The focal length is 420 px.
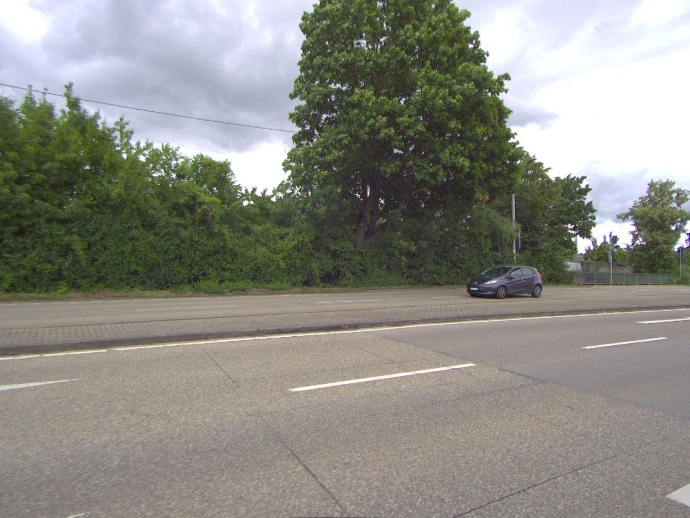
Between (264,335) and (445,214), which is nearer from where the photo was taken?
(264,335)

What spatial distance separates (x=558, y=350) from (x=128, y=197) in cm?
1524

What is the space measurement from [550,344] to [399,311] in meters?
4.05

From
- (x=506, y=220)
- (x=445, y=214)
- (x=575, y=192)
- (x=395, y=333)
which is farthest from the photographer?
(x=575, y=192)

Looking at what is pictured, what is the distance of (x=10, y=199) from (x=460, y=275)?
2302cm

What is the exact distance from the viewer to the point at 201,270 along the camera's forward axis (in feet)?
59.8

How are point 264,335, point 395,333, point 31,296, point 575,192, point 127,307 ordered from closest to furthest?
point 264,335 < point 395,333 < point 127,307 < point 31,296 < point 575,192

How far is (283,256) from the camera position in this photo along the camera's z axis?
1989 centimetres

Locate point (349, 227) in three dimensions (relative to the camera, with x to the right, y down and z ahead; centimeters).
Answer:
(23, -179, 2490)

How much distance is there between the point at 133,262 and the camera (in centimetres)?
1594

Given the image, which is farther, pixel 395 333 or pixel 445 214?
pixel 445 214

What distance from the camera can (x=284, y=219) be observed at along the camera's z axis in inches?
825

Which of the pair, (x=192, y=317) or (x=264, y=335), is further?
(x=192, y=317)

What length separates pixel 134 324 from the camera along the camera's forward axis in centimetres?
832

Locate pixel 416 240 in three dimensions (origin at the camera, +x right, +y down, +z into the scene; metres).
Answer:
(4.04, -1.03, 24.30)

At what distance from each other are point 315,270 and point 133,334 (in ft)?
47.5

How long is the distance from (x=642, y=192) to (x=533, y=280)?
112 ft

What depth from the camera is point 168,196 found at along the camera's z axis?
18.3 metres

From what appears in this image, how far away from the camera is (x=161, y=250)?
54.1ft

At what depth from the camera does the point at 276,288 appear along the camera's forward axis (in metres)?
18.9

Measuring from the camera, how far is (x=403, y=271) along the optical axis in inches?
971

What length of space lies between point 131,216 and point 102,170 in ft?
6.13

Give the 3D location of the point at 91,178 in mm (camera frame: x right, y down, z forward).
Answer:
(-9362, -2853, 15427)
